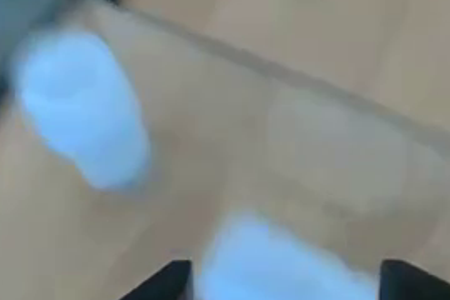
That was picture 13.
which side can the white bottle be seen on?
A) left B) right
A) left
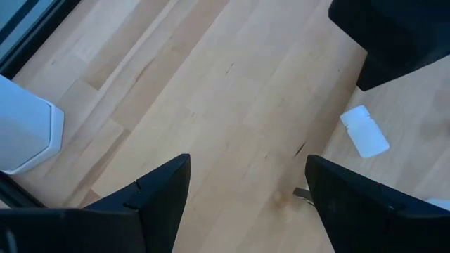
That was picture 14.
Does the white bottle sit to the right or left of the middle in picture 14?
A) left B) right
B) right
